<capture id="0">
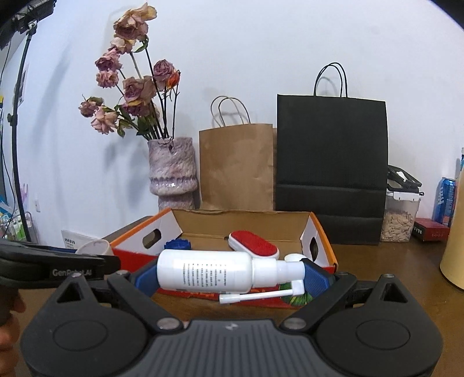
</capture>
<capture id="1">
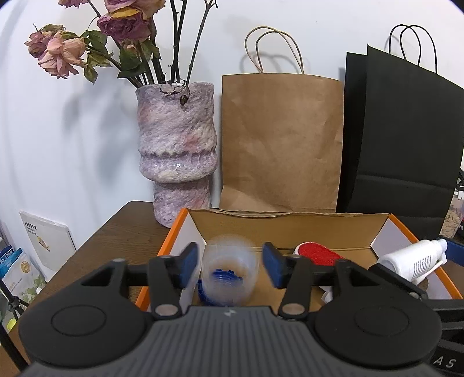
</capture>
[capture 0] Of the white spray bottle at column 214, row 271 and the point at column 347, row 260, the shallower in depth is the white spray bottle at column 214, row 271.
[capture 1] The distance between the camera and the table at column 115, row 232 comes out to 13.7 inches.
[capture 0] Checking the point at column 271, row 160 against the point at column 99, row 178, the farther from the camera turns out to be the point at column 99, row 178.
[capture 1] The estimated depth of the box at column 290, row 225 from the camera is 11.7 inches.
